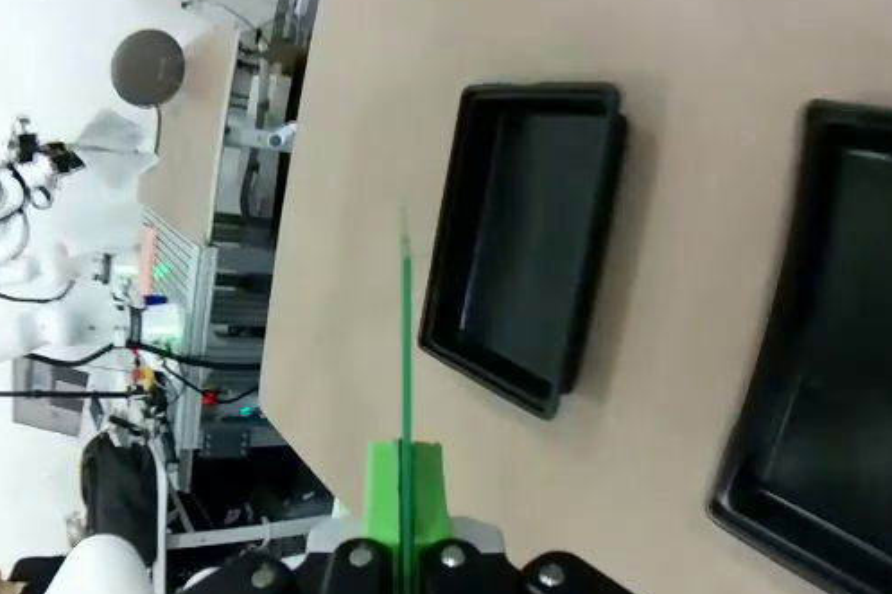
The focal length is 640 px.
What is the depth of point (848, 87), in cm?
22.8
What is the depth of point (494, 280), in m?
0.43
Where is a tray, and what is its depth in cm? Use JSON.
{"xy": [537, 149], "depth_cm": 40.4}
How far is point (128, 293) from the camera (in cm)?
235.8
